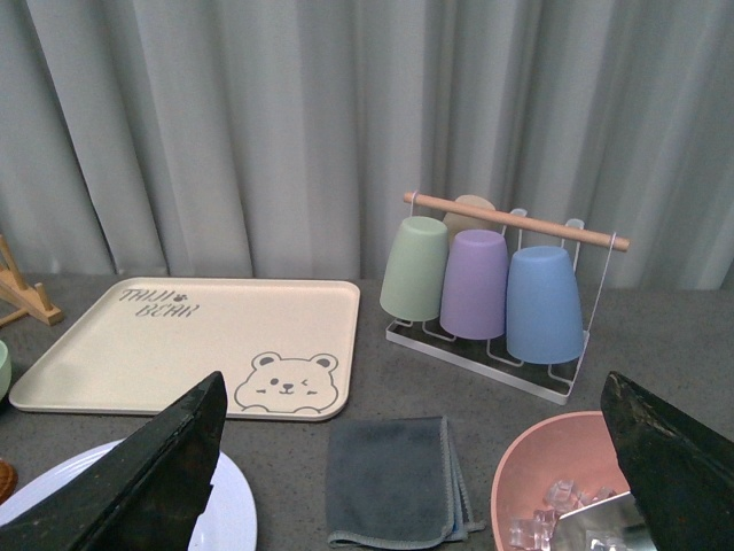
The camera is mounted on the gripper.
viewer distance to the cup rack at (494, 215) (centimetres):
52
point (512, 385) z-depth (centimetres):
53
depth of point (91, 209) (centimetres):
71
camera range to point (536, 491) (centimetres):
36
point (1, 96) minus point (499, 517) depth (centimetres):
31
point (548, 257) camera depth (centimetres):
44
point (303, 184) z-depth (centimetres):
65
